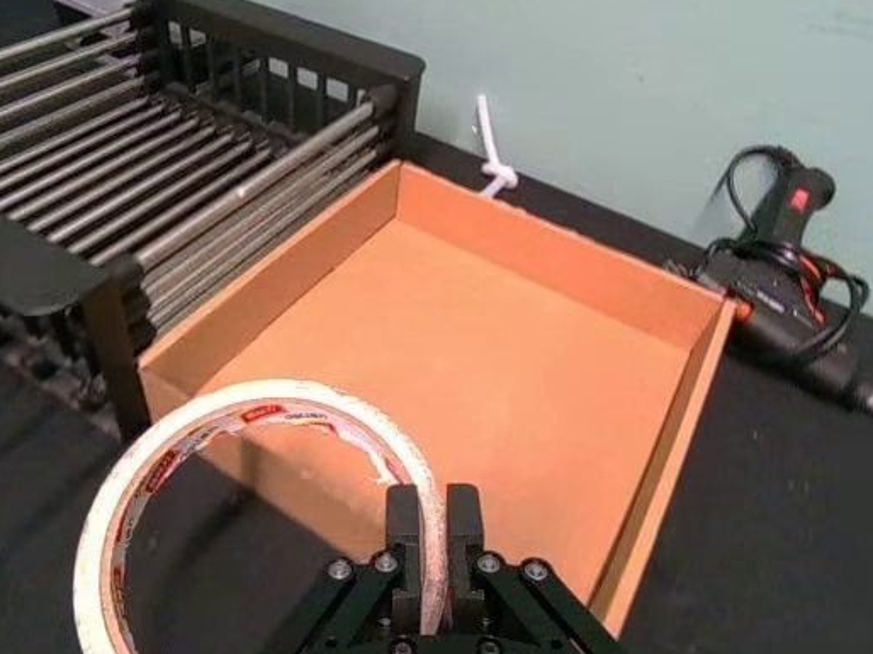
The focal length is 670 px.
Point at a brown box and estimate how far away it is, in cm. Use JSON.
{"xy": [546, 364], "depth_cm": 33.8}
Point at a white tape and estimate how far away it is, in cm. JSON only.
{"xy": [270, 403], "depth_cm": 18.9}
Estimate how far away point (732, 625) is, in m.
0.248
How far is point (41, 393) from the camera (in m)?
0.297
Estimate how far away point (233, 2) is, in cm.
43.4
